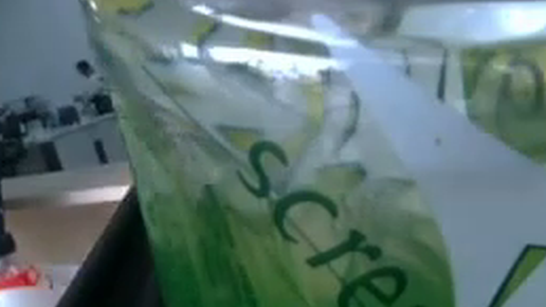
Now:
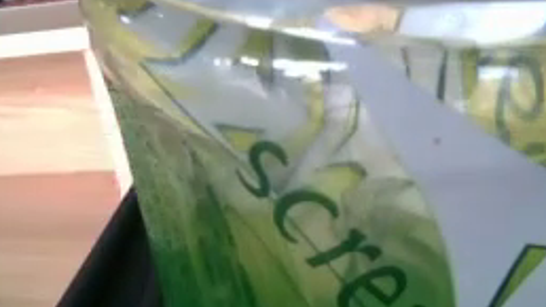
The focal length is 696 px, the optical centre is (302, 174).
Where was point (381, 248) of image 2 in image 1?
moved
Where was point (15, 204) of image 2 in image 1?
hidden
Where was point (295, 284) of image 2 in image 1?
moved
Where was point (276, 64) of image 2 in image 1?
moved
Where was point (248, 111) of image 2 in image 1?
moved
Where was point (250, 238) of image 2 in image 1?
moved
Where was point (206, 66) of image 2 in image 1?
moved
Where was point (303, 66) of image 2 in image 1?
moved
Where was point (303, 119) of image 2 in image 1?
moved
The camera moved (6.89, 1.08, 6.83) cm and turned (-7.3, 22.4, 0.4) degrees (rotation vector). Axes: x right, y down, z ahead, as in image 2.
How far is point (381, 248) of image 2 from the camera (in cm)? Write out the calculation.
Same point in image 1: it moved, so can't triangulate
Depth ≈ 6.8 cm
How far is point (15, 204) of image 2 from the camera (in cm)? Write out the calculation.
Same point in image 1: hidden, so can't triangulate
Depth ≈ 69.0 cm
